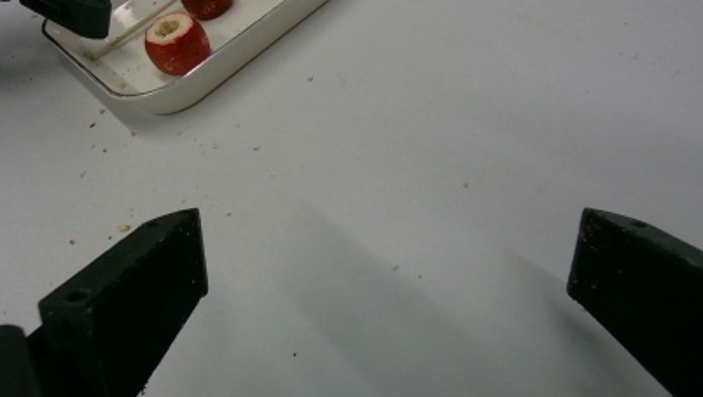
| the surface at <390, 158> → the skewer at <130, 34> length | 19.4 centimetres |
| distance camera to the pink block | not visible |
